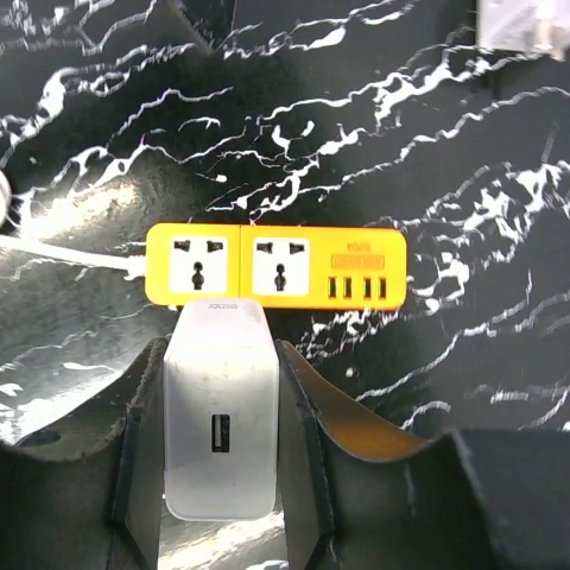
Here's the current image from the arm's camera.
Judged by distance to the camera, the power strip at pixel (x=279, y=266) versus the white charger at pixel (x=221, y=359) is farther.
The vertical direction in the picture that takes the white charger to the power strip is up.
